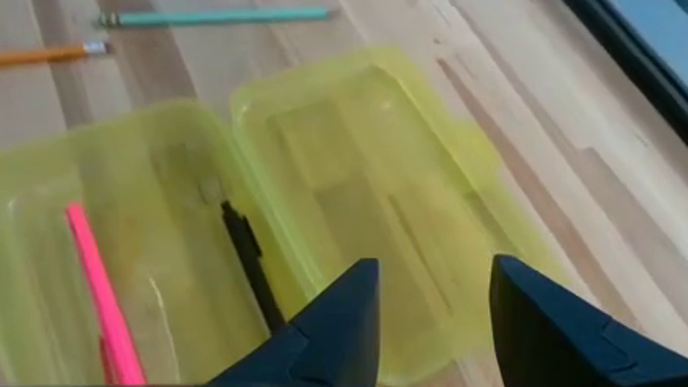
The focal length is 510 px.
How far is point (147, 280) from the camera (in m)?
0.298
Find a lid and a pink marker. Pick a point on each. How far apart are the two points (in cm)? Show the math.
Lid: at (375, 181), depth ≈ 34.4 cm
Pink marker: at (103, 293), depth ≈ 28.8 cm
Offset in the image plane ≈ 16.7 cm
Depth offset = 34.4 − 28.8 = 5.6 cm
Total distance = √(offset in the image plane² + depth offset²) = √(16.7² + 5.6²) = 17.6 cm
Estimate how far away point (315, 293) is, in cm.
28.4
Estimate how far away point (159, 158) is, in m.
0.336
